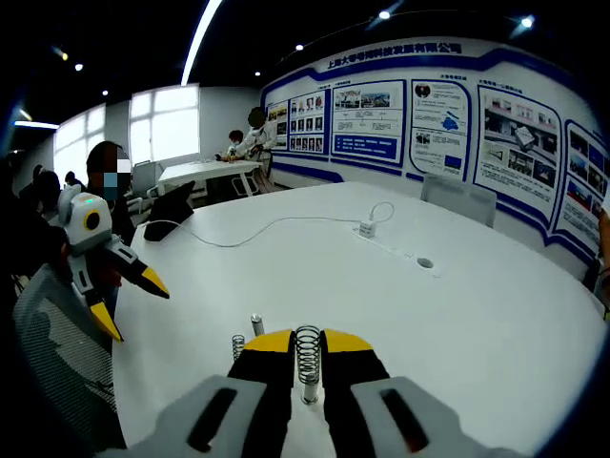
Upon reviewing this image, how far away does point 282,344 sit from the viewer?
8.0cm

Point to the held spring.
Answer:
(307, 350)

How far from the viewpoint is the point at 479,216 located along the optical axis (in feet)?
2.389

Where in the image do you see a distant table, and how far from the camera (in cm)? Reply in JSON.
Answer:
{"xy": [205, 172], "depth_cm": 178.5}

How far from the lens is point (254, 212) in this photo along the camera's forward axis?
0.641m

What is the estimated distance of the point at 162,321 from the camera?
22.5 centimetres

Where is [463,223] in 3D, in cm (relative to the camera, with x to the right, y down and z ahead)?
(62.8, -4.9, 63.5)

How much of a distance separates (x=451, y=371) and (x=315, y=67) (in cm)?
367.0

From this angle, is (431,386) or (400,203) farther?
(400,203)

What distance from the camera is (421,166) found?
71.42 inches

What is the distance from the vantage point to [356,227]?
54.7 cm

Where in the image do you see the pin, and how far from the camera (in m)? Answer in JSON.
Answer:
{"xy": [310, 389], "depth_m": 0.135}

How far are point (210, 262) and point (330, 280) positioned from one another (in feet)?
0.795

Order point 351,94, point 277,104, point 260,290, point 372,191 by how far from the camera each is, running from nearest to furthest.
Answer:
point 260,290, point 372,191, point 351,94, point 277,104

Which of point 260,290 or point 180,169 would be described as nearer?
point 260,290

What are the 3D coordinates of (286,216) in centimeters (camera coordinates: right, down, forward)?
(-6.8, -6.1, 61.4)

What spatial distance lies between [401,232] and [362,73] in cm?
248.8

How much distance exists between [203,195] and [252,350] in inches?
170.19

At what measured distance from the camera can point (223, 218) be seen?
595 millimetres

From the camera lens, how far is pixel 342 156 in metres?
2.660
